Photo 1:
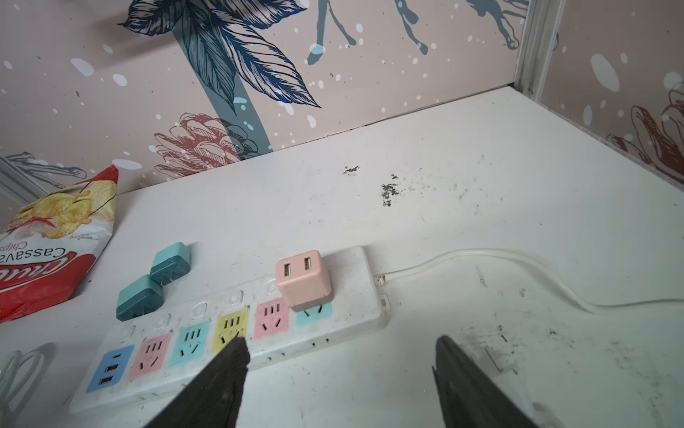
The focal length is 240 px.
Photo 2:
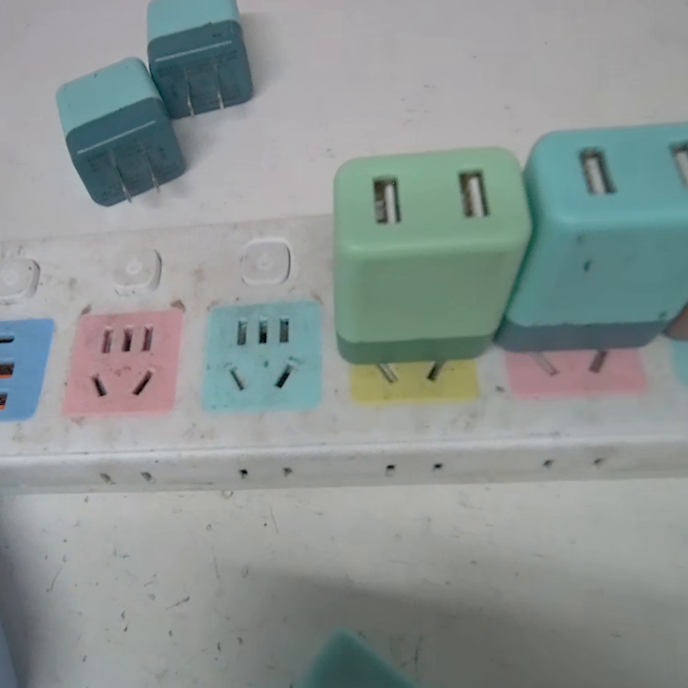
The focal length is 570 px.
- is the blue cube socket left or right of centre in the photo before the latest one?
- left
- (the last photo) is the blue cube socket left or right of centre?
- left
